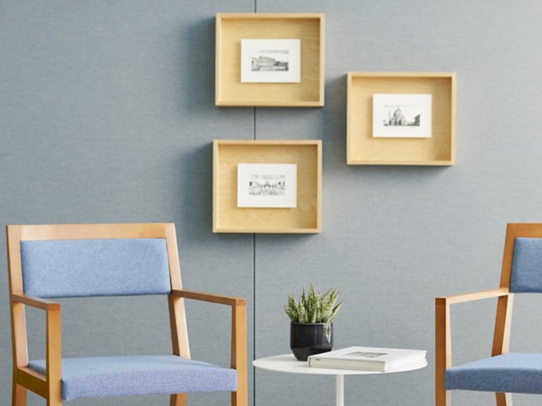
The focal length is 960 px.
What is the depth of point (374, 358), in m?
2.641
